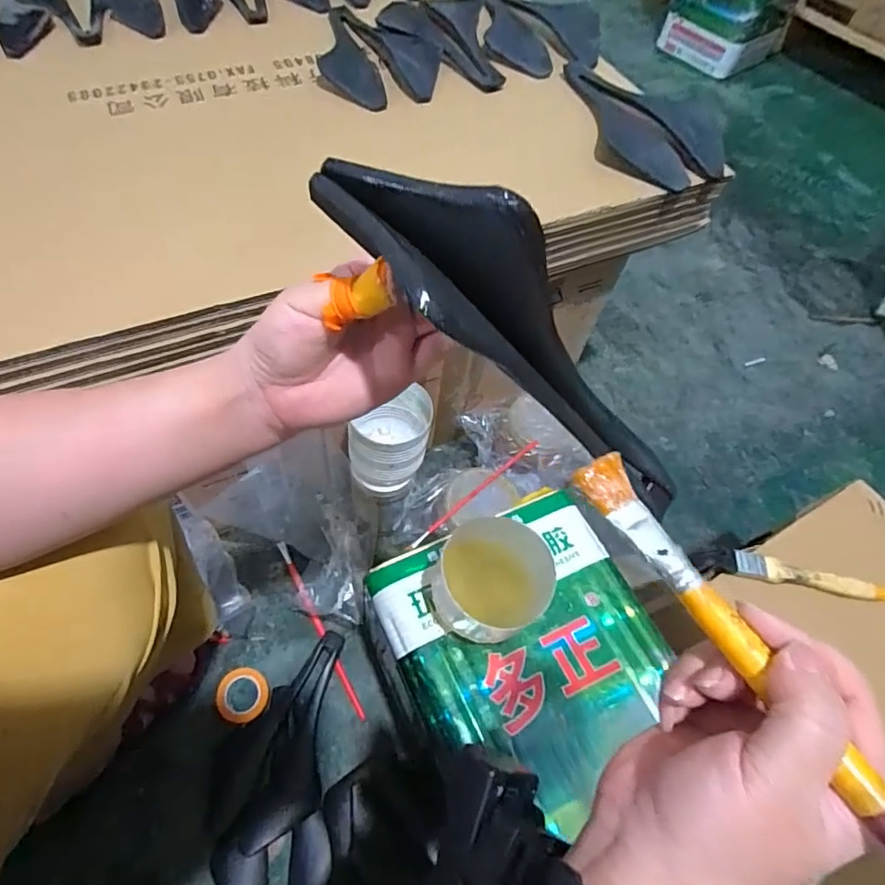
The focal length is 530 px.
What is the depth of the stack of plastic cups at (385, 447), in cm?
63.9
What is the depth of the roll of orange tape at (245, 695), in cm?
65.8
